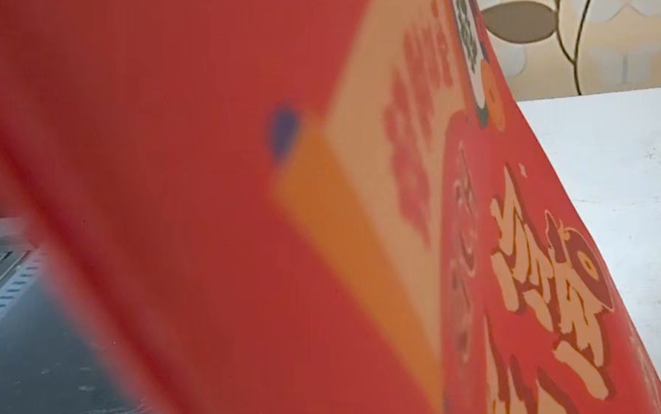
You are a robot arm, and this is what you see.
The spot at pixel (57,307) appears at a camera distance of 68.4 cm.
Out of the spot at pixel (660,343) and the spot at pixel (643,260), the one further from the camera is the spot at pixel (643,260).
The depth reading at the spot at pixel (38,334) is 65.9 cm.
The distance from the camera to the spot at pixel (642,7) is 58.7 cm.
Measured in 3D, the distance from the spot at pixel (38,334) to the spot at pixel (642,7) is 80.7 cm.
